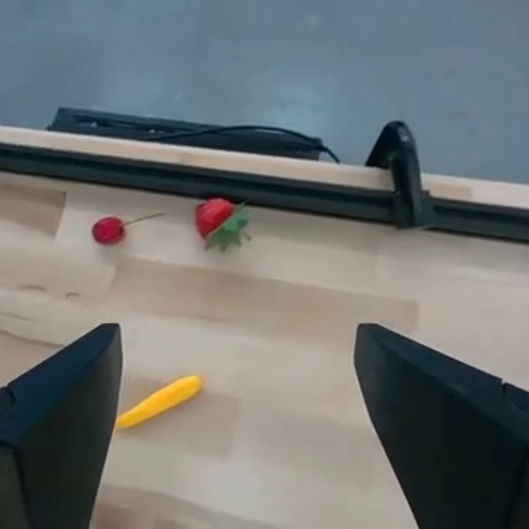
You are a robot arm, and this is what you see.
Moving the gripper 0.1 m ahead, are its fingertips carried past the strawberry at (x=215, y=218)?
No.
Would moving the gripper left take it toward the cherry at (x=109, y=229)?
Yes.
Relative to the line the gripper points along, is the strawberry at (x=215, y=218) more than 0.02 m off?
Yes.
